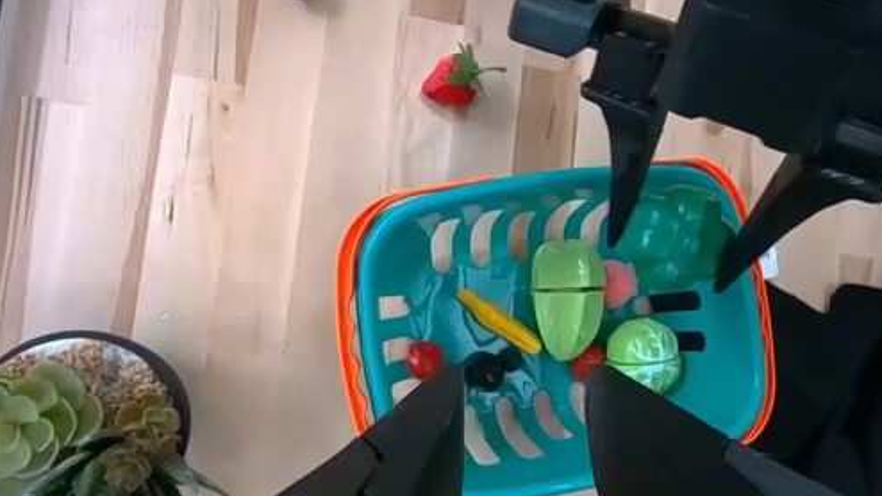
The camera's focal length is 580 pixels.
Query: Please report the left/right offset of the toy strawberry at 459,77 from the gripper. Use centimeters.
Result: Left 2.5 cm.
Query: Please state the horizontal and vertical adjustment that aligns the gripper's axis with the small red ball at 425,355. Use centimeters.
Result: Left 4.6 cm, then down 10.5 cm.
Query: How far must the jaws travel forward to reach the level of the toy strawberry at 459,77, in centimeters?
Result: About 29.4 cm.
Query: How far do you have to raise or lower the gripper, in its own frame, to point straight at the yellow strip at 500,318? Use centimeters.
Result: Down 8.9 cm.
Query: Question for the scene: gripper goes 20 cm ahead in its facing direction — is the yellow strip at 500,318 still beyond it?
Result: Yes.
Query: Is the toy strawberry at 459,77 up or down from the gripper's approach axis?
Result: Up.
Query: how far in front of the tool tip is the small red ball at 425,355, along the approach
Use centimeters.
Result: About 23.2 cm.
